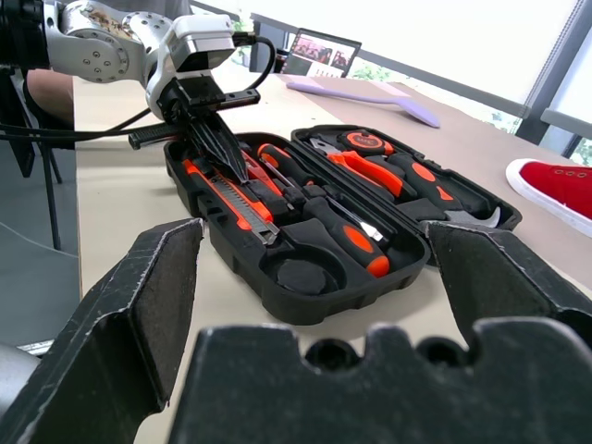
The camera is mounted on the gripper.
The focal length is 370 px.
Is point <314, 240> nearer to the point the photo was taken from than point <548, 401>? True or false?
false
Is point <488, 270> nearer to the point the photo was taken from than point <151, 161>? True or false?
true
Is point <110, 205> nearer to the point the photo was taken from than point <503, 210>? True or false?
true
